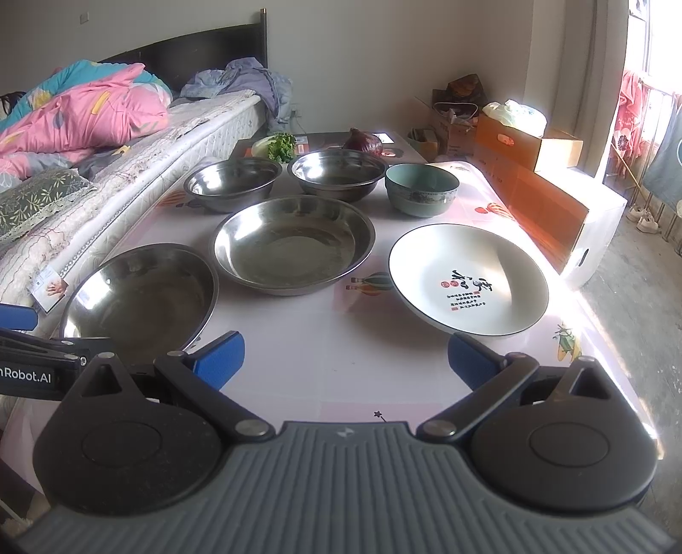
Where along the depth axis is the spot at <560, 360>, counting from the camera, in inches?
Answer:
10.3
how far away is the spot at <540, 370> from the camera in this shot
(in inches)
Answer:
3.0
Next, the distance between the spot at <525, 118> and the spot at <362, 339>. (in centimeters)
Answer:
102.8
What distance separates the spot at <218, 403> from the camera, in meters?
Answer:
0.064
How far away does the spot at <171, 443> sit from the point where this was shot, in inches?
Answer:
1.8
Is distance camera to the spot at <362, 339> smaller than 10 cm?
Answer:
no
